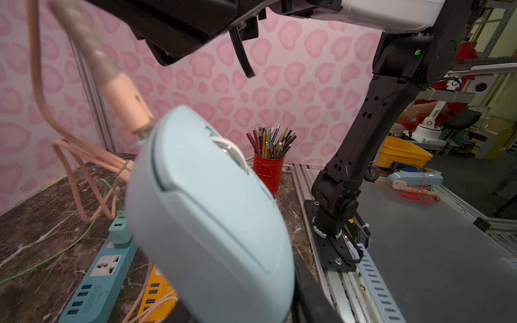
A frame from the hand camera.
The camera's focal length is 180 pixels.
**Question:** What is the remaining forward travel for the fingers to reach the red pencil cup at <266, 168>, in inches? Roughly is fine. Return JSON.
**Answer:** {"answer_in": 15}

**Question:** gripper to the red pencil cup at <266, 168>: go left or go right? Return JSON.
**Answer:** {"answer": "right"}

